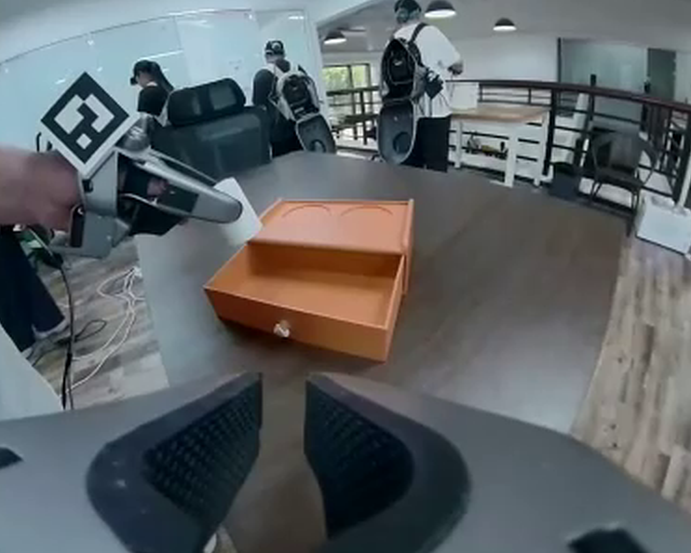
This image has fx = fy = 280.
Camera distance of the spot at pixel <418, 350>?
A. 54 cm B. 33 cm
B.
Estimate the distance between the camera and the spot at pixel <339, 62>.
A. 704 cm B. 429 cm C. 1156 cm D. 1898 cm
B.
Looking at this photo, what's the depth of the spot at pixel <297, 92>?
A. 373 cm B. 220 cm C. 130 cm
B.
